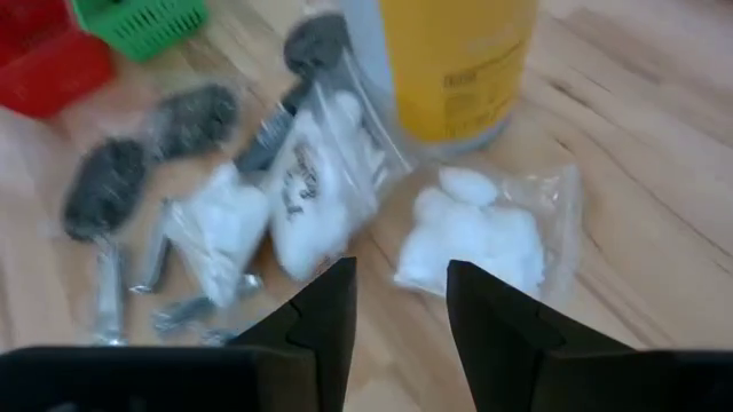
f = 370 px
Prompt: How should I move — left/right, up/down — so the gripper aims at the green tray at (139,26)? Answer in centimeters.
Response: 23.0 to the left, then 9.4 up

Prompt: In the approach direction, what's the distance between the fingertips and the green tray at (139,26)? Answer in centimeters. Number only.
Response: 29.3

